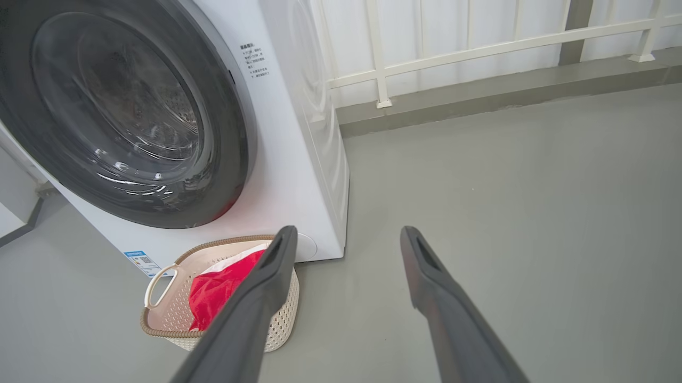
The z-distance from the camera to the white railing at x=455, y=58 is 1188 mm.
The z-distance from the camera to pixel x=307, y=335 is 552 mm.
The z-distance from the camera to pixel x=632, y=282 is 470 mm.
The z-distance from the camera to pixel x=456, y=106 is 1174 mm.
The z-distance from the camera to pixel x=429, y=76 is 1343 mm.
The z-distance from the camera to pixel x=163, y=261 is 714 mm.
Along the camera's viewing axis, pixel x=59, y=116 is 473 mm out.
